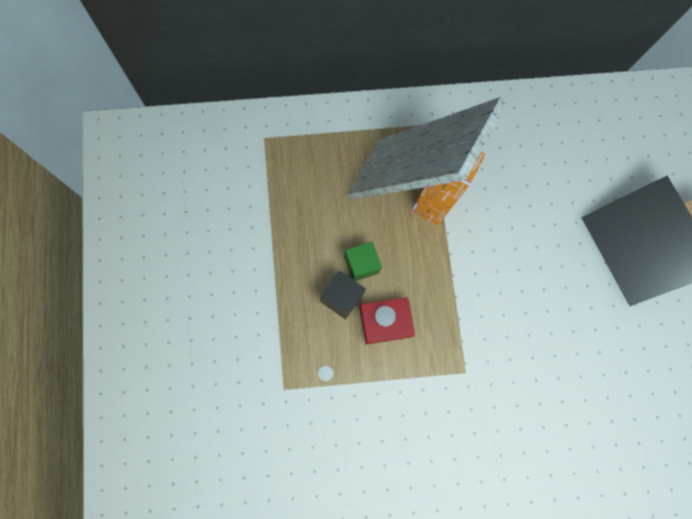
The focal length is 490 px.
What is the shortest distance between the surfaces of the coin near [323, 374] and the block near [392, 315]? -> 5.6 cm
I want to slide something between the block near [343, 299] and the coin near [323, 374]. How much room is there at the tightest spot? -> 6.7 cm
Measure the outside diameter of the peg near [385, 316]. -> 2.6 cm
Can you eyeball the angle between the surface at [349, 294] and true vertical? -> 90°
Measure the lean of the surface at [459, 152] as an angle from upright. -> 30°
